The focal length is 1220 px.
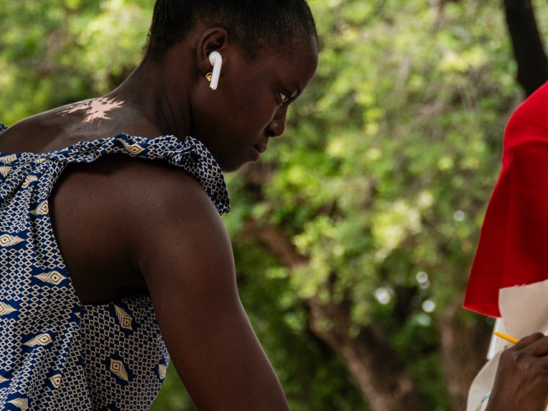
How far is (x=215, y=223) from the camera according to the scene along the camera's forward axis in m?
1.76

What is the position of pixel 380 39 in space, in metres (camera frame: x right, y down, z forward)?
(0.93, -1.45, 10.56)

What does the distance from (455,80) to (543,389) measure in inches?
323

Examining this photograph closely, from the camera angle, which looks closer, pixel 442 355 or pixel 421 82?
pixel 421 82

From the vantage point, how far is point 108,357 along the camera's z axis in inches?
72.5

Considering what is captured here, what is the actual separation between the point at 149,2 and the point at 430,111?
2978mm

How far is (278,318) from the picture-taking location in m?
16.4

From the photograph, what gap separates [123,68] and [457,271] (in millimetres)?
3672

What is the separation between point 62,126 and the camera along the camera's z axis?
6.36 ft

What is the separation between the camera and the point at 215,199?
186 centimetres

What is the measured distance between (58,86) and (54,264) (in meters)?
11.0

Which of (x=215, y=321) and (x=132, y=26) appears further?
(x=132, y=26)

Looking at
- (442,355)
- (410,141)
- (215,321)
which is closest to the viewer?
(215,321)

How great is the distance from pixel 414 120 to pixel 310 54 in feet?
27.7

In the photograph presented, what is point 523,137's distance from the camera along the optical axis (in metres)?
2.68

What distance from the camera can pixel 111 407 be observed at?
6.16 ft

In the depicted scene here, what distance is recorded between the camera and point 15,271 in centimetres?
177

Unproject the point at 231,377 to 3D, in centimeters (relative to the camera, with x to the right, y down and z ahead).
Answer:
(-6, 24, 173)

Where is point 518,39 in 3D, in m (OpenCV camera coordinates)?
(1.05, -0.71, 5.18)

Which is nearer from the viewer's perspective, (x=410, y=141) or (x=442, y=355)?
(x=410, y=141)

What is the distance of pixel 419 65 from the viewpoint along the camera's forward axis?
33.6 ft

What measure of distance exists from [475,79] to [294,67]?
27.9ft

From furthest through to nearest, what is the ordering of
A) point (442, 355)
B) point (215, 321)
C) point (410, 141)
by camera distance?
point (442, 355), point (410, 141), point (215, 321)
